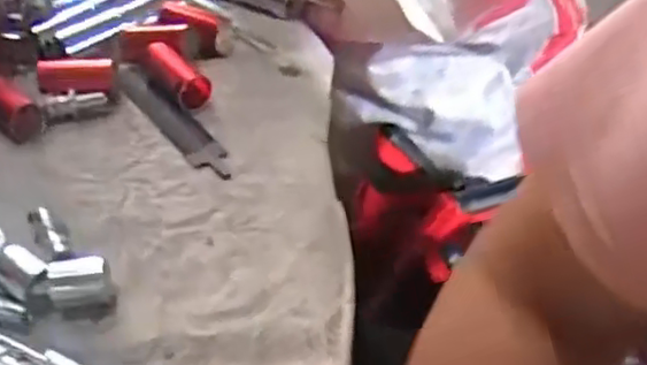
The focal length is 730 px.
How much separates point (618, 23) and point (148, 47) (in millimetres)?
418

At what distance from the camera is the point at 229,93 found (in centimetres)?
60.1

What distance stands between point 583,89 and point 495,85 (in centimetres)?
56.2

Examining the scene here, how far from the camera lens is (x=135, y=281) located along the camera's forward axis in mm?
443

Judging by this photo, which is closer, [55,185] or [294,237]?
[294,237]

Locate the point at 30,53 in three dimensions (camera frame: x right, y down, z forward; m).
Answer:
(-0.261, -0.114, 0.641)

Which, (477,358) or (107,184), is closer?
(477,358)

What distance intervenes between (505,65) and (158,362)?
0.559 meters

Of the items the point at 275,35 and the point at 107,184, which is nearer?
the point at 107,184

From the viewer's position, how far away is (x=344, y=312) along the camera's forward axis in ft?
1.401

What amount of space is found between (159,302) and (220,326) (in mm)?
44

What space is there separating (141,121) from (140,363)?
23.4 cm

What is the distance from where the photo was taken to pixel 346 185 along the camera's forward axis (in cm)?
81.4

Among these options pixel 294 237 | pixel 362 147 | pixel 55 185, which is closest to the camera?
pixel 294 237

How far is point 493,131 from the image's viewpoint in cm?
86.4

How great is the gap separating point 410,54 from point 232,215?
1.163ft

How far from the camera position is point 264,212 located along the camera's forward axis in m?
0.493

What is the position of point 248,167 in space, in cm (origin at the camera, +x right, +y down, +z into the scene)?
(-5.5, -1.0, 52.7)

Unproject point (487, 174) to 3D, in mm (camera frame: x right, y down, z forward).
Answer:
(188, -6, 889)

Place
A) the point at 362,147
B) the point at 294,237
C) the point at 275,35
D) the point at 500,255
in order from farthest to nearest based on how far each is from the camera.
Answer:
the point at 362,147
the point at 275,35
the point at 294,237
the point at 500,255

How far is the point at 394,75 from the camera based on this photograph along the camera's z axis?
79.5 cm

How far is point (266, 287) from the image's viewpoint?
0.443m

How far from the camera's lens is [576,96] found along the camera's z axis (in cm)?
28.8
